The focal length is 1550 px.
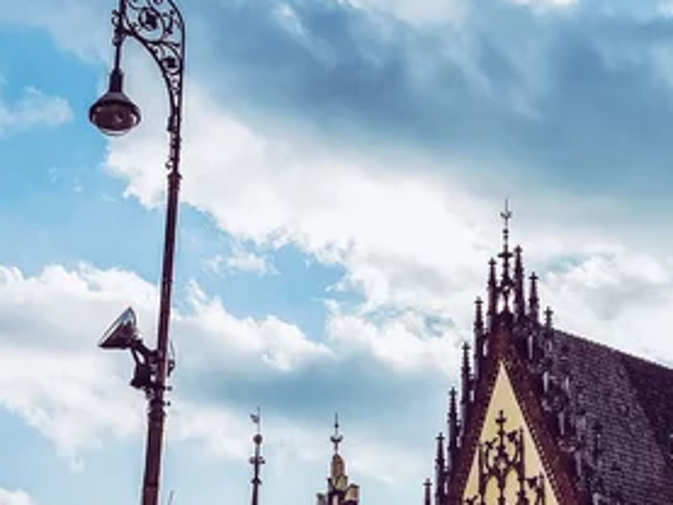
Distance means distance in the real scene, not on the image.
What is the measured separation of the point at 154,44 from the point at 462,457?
103 ft

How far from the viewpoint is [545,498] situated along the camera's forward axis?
43916 mm

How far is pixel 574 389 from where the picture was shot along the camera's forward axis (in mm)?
45897

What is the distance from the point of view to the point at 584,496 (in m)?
42.7

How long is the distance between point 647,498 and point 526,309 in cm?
689

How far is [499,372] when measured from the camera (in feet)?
155

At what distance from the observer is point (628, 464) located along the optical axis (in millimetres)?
45474

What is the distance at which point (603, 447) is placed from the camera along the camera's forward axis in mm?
45160

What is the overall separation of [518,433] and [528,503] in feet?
7.52

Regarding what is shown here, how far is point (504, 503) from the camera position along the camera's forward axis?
4528cm

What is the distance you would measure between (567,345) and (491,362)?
8.45 ft

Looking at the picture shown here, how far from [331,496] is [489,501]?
7905 millimetres

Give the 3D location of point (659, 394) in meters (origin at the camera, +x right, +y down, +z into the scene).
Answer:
(10.36, 4.57, 49.80)

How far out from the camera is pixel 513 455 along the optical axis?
4560 cm

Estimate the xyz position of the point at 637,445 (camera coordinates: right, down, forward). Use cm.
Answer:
(905, 581, 4657)

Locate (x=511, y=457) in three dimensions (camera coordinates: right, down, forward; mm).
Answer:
(5165, 6067, 45623)

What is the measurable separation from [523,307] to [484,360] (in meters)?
2.05

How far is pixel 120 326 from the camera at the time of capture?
16275 millimetres
